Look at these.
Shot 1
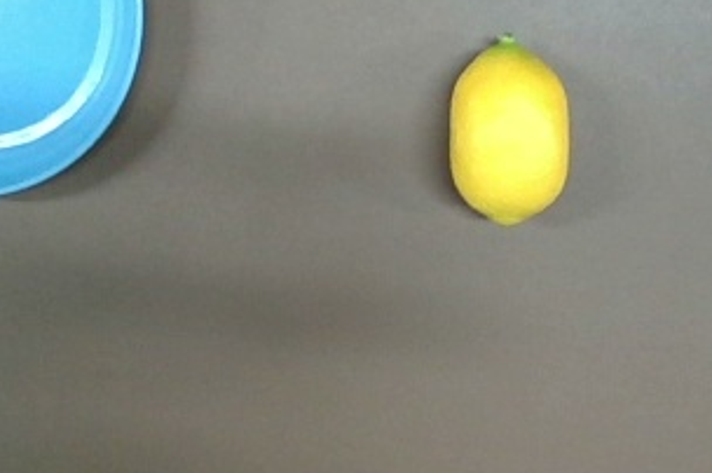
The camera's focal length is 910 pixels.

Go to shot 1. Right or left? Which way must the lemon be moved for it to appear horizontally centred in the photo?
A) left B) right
A) left
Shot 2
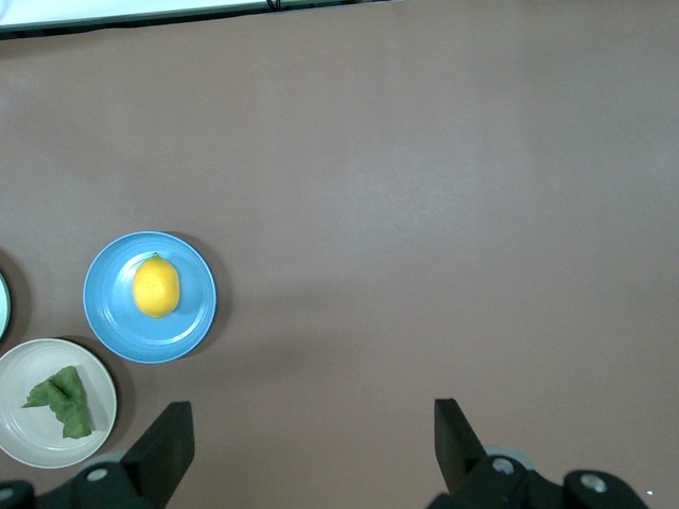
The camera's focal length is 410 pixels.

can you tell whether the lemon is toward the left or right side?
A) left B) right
A) left
